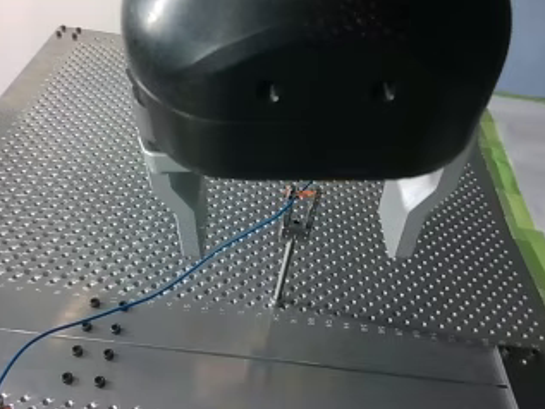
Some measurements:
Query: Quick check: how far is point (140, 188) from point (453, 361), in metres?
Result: That's roughly 0.446 m.
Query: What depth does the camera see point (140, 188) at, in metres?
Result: It's 0.711 m away.
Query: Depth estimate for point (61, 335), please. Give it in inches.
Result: The camera is 20.4 in from point (61, 335).
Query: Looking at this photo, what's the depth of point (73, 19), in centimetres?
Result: Around 146.4 cm.
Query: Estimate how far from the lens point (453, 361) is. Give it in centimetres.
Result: That's 56.9 cm.
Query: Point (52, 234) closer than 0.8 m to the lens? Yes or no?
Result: yes
